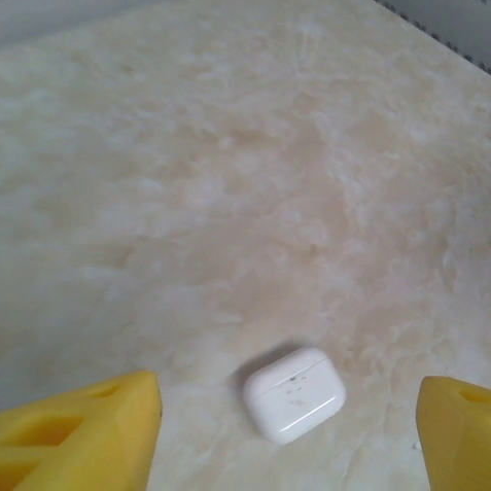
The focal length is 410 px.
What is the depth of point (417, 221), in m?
0.358
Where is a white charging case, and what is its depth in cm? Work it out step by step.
Pixel: (296, 392)
Opposite edges: (254, 417), (335, 372)
Span in the image = √((335 − 254)² + (417 − 372)²) = 93 px
True span ≈ 5.6 cm
Depth = focal length × true span ÷ span in the image = 410 × 5.6 ÷ 93 = 24.7 cm
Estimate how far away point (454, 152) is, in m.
0.419
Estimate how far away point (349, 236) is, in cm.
33.6
